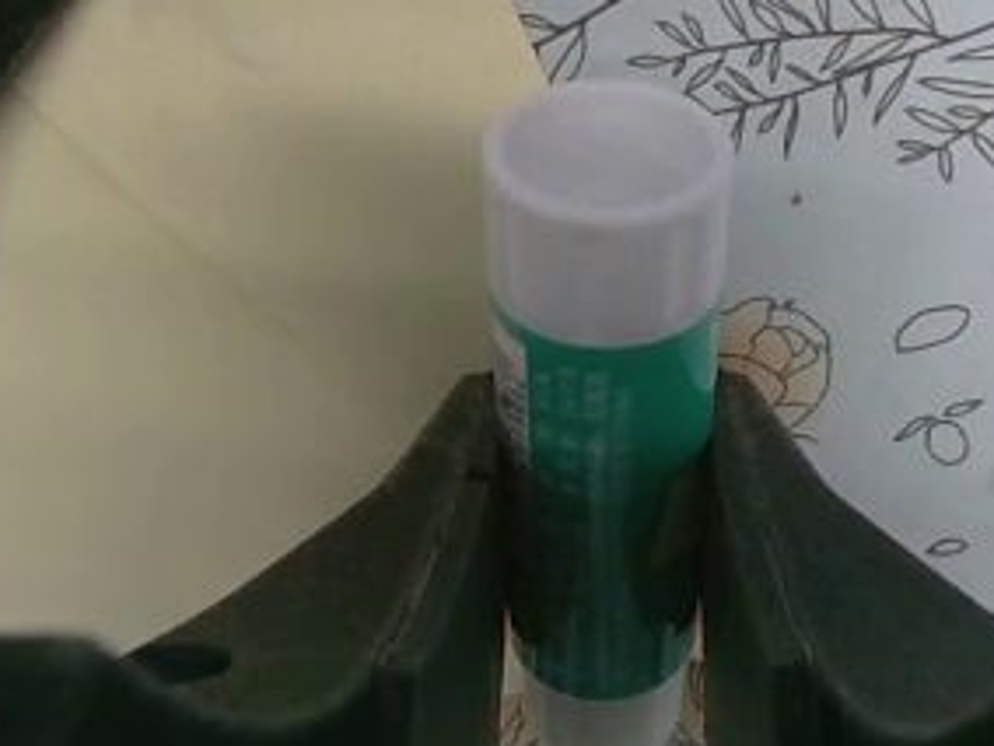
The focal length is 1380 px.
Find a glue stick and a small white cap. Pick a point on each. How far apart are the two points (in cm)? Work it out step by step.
Glue stick: pixel (603, 173), depth ≈ 10.4 cm
Small white cap: pixel (596, 733), depth ≈ 13.7 cm
Offset in the image plane ≈ 5.4 cm
Depth offset = 13.7 − 10.4 = 3.3 cm
Total distance = √(offset in the image plane² + depth offset²) = √(5.4² + 3.3²) = 6.3 cm
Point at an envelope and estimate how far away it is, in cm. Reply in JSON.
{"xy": [183, 302], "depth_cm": 15.2}
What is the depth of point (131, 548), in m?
0.164
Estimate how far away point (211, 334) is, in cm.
15.3
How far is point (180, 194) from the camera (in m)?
0.147
